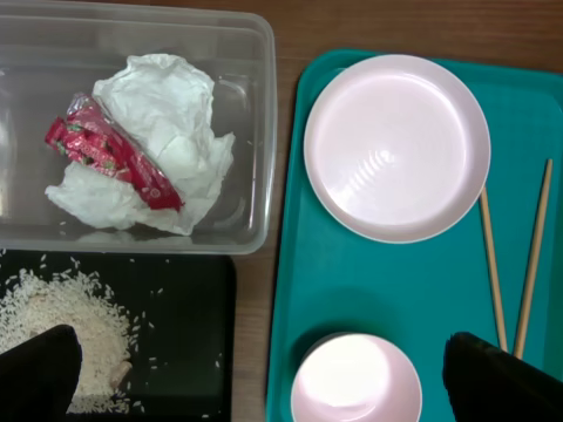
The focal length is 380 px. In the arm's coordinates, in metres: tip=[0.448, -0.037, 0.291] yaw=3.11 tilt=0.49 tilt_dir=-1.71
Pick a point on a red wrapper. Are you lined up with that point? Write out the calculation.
Red wrapper: pixel (87, 135)
Spot straight below the gripper: (246, 253)
Offset right in the image ≈ -0.147 m
Offset up in the image ≈ 0.109 m
Image right, in the arm's axes = (cos(yaw), sin(yaw)) = (cos(3.11), sin(3.11)) = (-1.000, 0.032)
Image up, in the arm's axes = (-sin(yaw), cos(yaw)) = (-0.032, -1.000)
Move = offset right × image right + offset up × image up = -0.147 × (-1.000, 0.032) + 0.109 × (-0.032, -1.000) = (0.144, -0.114) m
Target = tip + move = (0.448, -0.037) + (0.144, -0.114) = (0.592, -0.151) m
Length of the move = √(0.144² + (-0.114)²) = 0.184 m
Lined up (within 0.02 m)? 0.184 ≥ 0.02, so no
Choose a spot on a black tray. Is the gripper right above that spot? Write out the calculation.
Black tray: pixel (185, 393)
Spot straight below the gripper: (246, 253)
Offset right in the image ≈ -0.060 m
Offset up in the image ≈ -0.141 m
Image right, in the arm's axes = (cos(yaw), sin(yaw)) = (cos(3.11), sin(3.11)) = (-1.000, 0.032)
Image up, in the arm's axes = (-sin(yaw), cos(yaw)) = (-0.032, -1.000)
Move = offset right × image right + offset up × image up = -0.060 × (-1.000, 0.032) + (-0.141) × (-0.032, -1.000) = (0.065, 0.139) m
Target = tip + move = (0.448, -0.037) + (0.065, 0.139) = (0.513, 0.102) m
Length of the move = √(0.065² + 0.139²) = 0.153 m
Lined up (within 0.02 m)? 0.153 ≥ 0.02, so no
